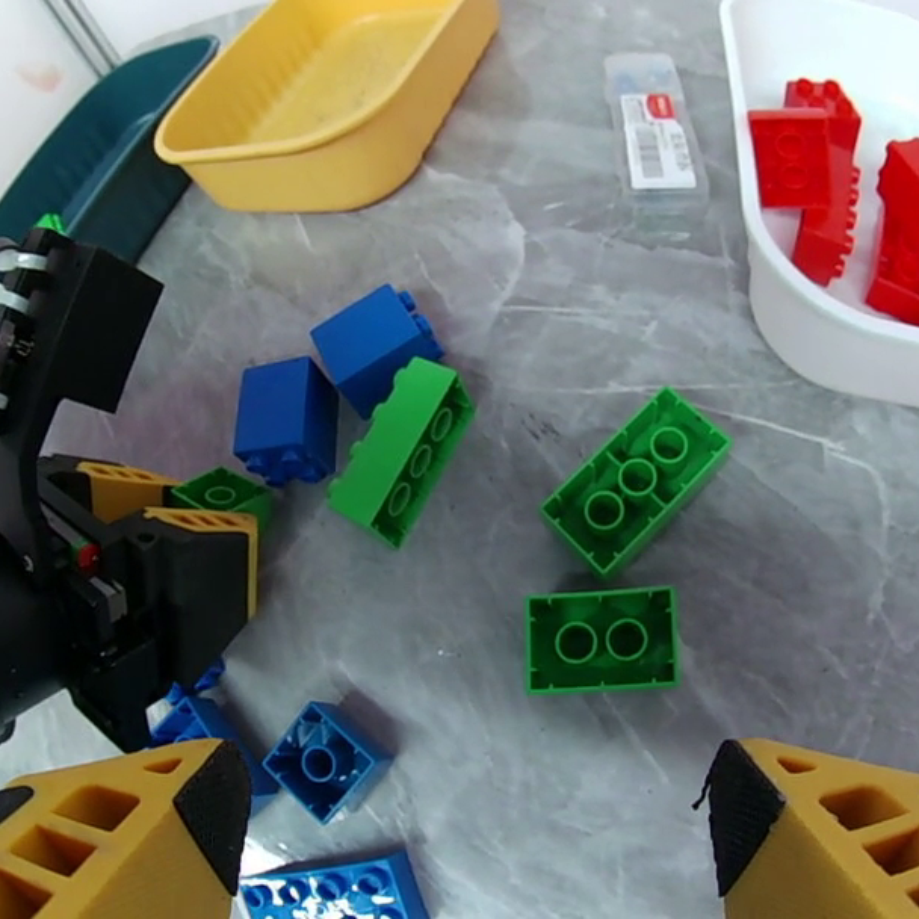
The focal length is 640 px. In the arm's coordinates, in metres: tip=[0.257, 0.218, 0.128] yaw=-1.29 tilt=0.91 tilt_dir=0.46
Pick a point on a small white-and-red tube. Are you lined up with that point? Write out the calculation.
Small white-and-red tube: pixel (653, 121)
Where the gripper would land, going straight down: (559, 749)
Error right in the picture ≈ 0.068 m
Error up in the picture ≈ 0.273 m
Picture right, in the arm's axes = (cos(yaw), sin(yaw)) = (cos(-1.29), sin(-1.29)) = (0.277, -0.961)
Picture up, in the arm's axes = (-sin(yaw), cos(yaw)) = (0.961, 0.277)
Move = error right * picture right + error up * picture up = 0.068 * (0.277, -0.961) + 0.273 * (0.961, 0.277) = (0.281, 0.010) m
Target = tip + move = (0.257, 0.218) + (0.281, 0.010) = (0.538, 0.228) m
Distance to move = sqrt(0.281^2 + 0.010^2) = 0.281 m
Lined up (within 0.02 m)? 0.281 >= 0.02, so no
